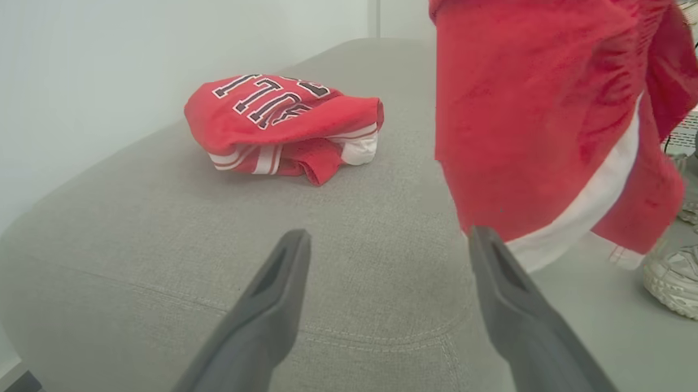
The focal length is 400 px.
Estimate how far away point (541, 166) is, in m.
0.190
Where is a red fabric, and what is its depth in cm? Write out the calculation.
Pixel: (275, 124)
Endpoints: (185, 112), (362, 141)
Size in the image = sqrt((362 - 185)^2 + (141 - 112)^2) = 179 px
Real size ≈ 19.0 cm
Depth = focal length * real size / size in the image = 400 * 19.0 / 179 = 42.5 cm
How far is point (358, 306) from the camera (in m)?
0.316
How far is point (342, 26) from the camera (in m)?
1.321
